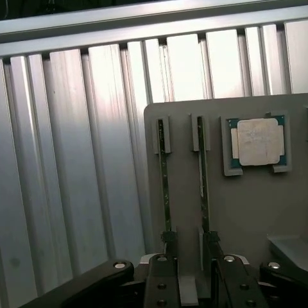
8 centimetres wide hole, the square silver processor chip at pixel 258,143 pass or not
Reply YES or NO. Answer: YES.
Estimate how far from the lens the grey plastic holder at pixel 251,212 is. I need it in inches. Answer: 9.9 inches.
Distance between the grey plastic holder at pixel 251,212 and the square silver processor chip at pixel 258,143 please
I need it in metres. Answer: 0.069 metres.
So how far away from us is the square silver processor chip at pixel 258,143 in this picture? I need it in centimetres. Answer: 23.5 centimetres.
